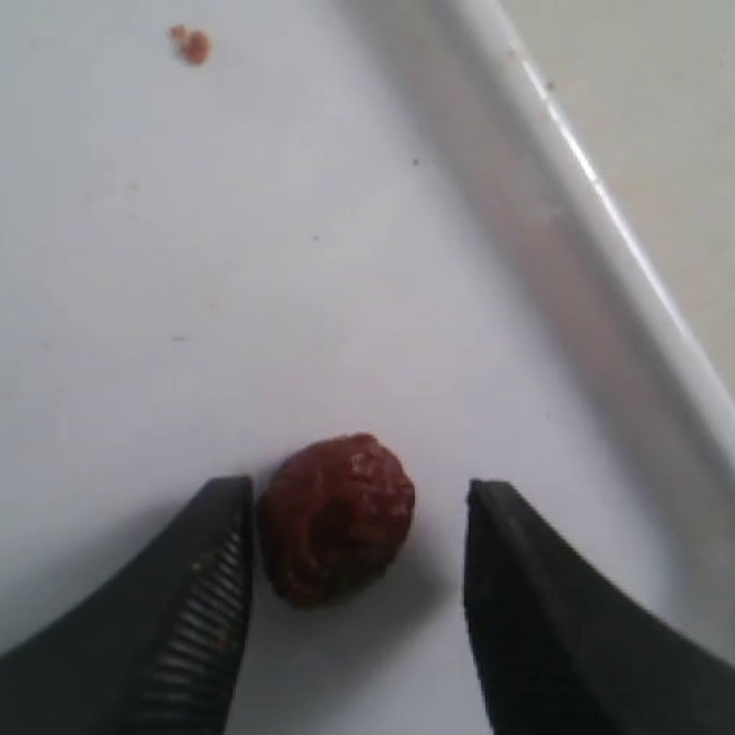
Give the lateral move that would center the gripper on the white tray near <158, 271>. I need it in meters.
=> left 0.035 meters
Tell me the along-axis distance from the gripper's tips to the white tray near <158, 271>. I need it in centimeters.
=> approx. 1.9 centimeters
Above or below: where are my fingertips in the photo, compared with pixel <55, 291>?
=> below
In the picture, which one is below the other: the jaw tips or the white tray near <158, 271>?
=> the jaw tips
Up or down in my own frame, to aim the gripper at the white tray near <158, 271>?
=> up
